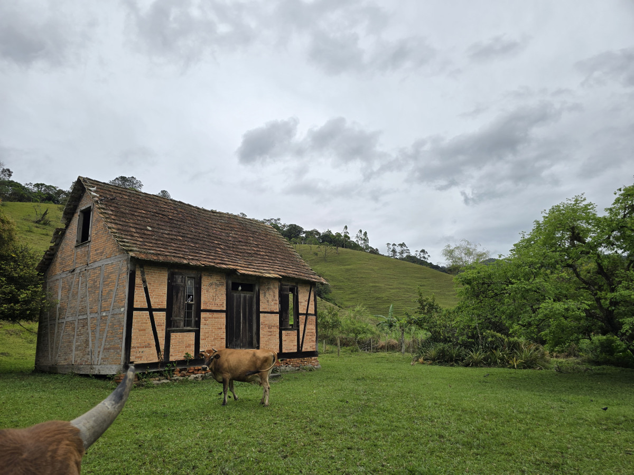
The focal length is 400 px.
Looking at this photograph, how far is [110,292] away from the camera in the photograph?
42.4 feet

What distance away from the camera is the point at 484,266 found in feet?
47.1

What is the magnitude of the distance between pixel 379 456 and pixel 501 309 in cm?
943

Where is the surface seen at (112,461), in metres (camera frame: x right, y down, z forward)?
(-2.92, 3.20, 5.69)

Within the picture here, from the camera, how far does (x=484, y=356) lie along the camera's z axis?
18688 millimetres

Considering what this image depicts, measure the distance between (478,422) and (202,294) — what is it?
9646 millimetres

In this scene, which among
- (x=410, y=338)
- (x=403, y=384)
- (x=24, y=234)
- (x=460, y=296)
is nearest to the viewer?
(x=403, y=384)

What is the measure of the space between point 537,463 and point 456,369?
11605 millimetres

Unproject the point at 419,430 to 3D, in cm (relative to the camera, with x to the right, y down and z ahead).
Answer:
(185, 350, 720)

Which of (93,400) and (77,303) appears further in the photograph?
(77,303)

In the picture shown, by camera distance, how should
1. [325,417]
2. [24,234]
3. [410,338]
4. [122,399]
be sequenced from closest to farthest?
[122,399], [325,417], [410,338], [24,234]

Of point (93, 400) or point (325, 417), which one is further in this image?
point (93, 400)

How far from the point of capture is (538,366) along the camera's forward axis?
17266mm

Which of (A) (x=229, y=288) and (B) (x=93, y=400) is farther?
(A) (x=229, y=288)

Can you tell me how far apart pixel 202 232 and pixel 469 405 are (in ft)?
38.4

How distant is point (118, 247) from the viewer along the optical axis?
42.3 ft

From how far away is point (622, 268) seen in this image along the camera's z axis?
45.2 feet

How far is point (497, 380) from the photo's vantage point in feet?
45.6

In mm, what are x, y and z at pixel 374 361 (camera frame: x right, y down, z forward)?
(3033, 6496, 20875)

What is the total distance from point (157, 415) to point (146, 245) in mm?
6448

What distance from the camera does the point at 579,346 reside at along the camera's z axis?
1823 cm

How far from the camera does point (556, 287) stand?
1305cm

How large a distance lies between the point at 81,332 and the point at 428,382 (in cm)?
1194
